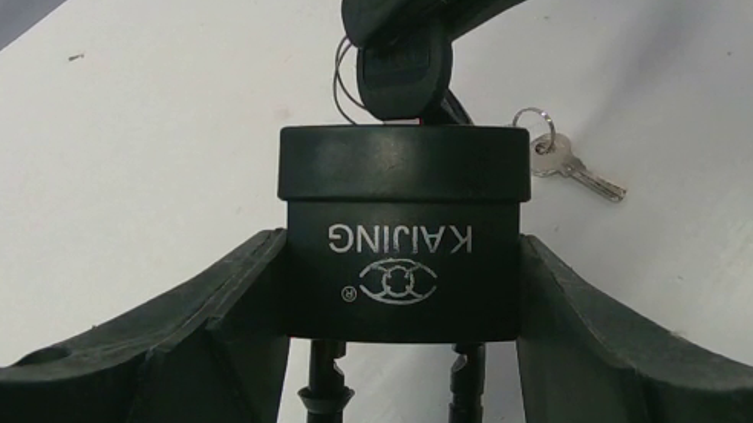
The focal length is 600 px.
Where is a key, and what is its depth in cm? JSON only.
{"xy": [550, 158], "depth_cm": 24.4}
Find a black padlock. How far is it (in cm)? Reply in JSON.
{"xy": [401, 253], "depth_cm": 12.8}
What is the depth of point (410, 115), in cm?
13.7
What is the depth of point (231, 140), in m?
0.305
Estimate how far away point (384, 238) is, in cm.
12.9
